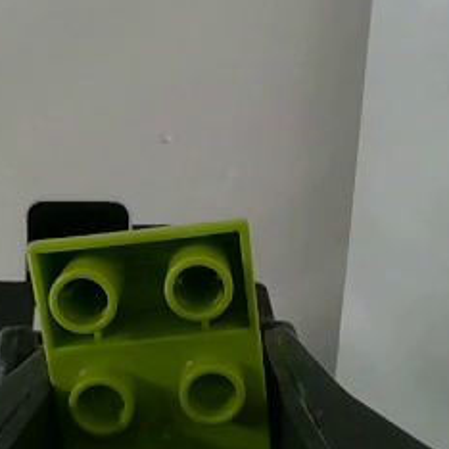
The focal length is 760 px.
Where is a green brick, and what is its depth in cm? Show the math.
Pixel: (154, 373)
Edges: (54, 389), (264, 368)
Span in the image = √((264 - 54)² + (389 - 368)²) = 211 px
Real span ≈ 3.1 cm
Depth = focal length × real span / span in the image = 760 × 3.1 / 211 = 11.2 cm
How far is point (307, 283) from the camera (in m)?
0.755
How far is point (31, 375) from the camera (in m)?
0.115
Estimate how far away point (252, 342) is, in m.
0.112
